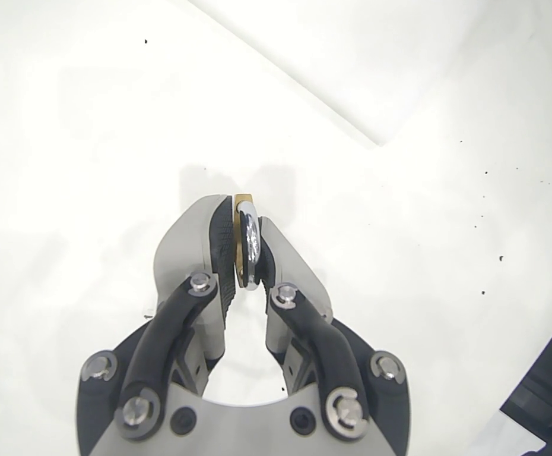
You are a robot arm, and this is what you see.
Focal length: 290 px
<question>Report the depth value at the spot at pixel column 463, row 17. (Unit: centimetres)</question>
<answer>17.7</answer>
<question>From this vantage point, how far off is the spot at pixel column 186, row 6 (centimetres)?</question>
<answer>14.9</answer>
<question>Give me the depth of the spot at pixel column 89, row 181. (Unit: centimetres)</question>
<answer>15.2</answer>
<question>Give an estimate of the distance between the spot at pixel column 331, row 111 and the spot at pixel column 463, row 17. (Unit: centimetres)</question>
<answer>10.7</answer>
